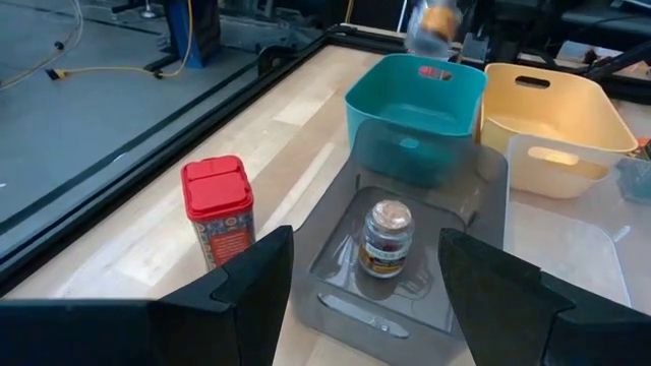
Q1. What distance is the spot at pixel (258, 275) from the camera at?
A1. About 7.0 centimetres.

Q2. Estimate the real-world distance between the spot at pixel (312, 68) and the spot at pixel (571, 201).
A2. About 47.1 centimetres.

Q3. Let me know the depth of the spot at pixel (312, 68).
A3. About 63.2 centimetres.

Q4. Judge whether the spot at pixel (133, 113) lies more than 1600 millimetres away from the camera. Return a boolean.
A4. True

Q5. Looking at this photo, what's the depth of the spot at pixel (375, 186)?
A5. About 37.6 centimetres.

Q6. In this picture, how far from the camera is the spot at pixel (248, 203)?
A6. About 24.0 centimetres.

